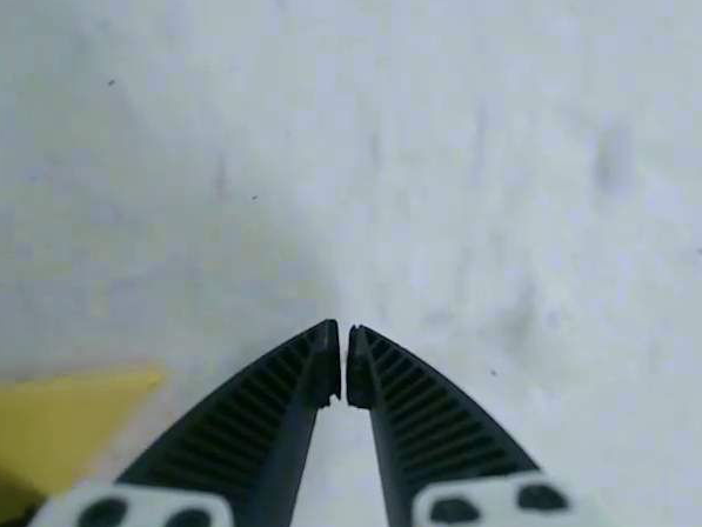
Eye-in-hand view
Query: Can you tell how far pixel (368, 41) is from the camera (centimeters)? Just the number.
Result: 12.5
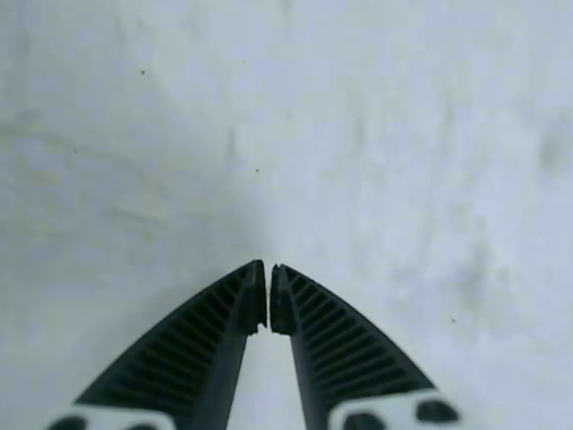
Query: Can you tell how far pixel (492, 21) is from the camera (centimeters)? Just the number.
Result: 13.1
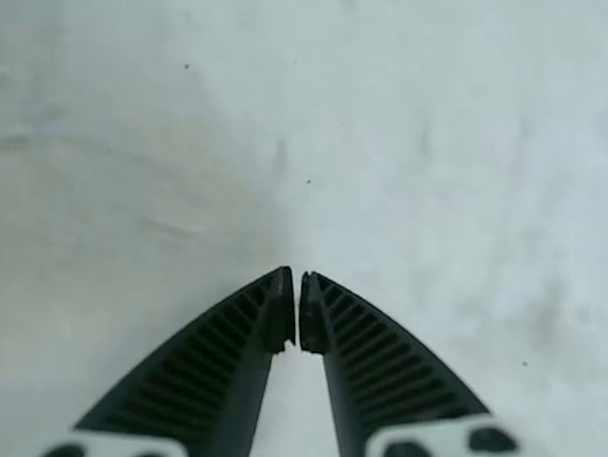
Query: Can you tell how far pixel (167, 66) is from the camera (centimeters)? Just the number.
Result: 12.9
